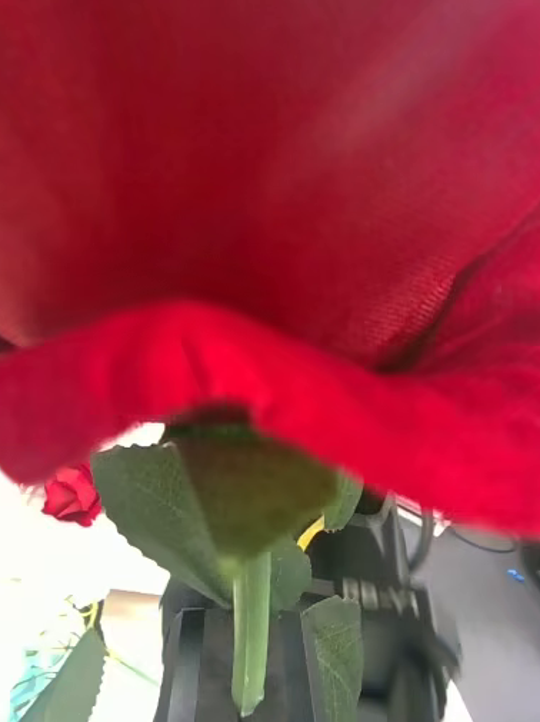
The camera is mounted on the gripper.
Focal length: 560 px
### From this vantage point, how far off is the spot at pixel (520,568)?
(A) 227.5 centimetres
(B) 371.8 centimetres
(A)

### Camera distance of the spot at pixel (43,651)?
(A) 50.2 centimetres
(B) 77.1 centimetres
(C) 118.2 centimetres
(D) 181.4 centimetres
(A)

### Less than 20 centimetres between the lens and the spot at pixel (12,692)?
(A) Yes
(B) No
(B)

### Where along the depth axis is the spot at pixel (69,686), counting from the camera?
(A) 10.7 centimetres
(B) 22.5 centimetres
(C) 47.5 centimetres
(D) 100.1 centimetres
(C)

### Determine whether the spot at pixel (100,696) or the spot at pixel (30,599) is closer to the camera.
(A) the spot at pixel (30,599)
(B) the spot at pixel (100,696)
(B)

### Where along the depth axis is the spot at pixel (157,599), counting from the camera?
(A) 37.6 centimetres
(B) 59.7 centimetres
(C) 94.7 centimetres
(B)

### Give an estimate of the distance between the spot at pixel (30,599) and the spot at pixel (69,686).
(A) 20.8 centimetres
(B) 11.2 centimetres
(B)

